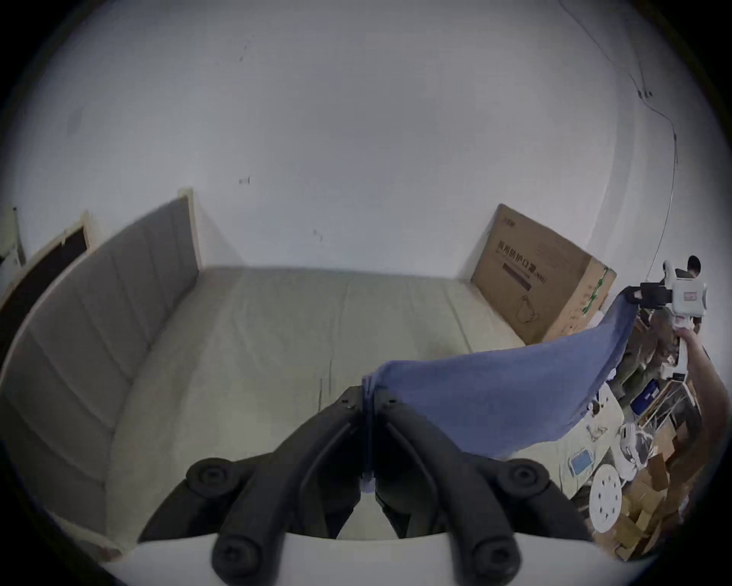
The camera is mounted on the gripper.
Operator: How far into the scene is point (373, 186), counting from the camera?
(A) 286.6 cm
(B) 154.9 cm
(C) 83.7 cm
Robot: C
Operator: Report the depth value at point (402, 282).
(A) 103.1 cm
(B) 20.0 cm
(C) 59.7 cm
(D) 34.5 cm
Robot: A
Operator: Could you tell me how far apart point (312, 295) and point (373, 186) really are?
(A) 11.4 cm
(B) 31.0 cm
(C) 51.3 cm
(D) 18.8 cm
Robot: C
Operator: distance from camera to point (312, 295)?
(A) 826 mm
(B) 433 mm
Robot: A
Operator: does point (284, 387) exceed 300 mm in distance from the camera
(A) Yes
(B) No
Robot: A
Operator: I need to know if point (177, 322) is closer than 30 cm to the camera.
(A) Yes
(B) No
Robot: B
